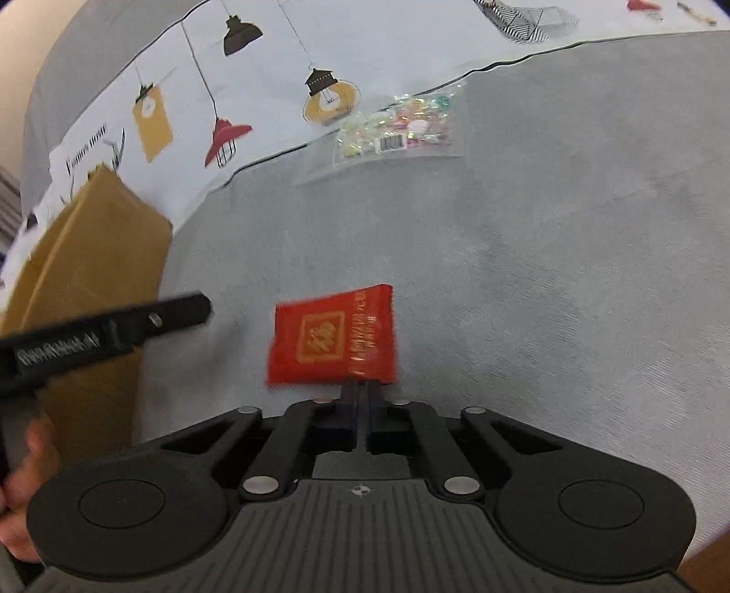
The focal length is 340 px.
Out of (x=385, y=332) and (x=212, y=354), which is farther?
(x=212, y=354)

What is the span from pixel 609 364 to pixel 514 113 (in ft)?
0.671

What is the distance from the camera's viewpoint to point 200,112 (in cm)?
35.2

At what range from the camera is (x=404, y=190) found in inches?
8.94

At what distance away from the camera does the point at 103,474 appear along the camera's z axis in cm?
4.8

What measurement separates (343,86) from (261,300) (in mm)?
248

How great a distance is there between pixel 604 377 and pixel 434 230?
12.8cm

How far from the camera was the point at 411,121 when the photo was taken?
0.262 meters

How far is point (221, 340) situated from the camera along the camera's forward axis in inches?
9.36

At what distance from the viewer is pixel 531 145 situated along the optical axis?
19.8 centimetres

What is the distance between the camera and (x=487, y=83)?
252 mm

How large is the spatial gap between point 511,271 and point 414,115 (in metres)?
0.182

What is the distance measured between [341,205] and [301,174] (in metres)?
0.073

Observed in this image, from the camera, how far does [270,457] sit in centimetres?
6.6

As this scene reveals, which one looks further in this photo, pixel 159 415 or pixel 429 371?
pixel 159 415

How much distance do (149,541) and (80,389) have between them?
0.268m

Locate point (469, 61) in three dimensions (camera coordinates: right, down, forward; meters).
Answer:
(0.108, -0.252, 0.273)

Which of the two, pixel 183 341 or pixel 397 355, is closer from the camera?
pixel 397 355

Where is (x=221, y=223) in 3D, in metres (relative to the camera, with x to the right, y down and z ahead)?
(-0.143, -0.083, 0.313)

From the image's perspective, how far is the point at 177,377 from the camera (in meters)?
0.243

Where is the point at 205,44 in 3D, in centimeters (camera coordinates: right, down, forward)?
(-21.8, -35.9, 32.5)
